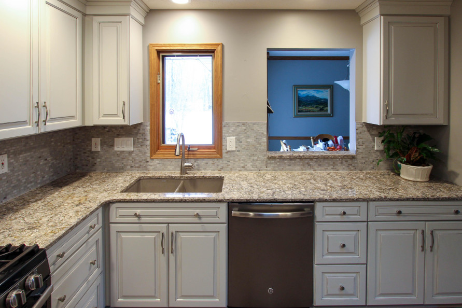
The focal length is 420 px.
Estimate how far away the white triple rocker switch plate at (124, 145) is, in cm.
329.7
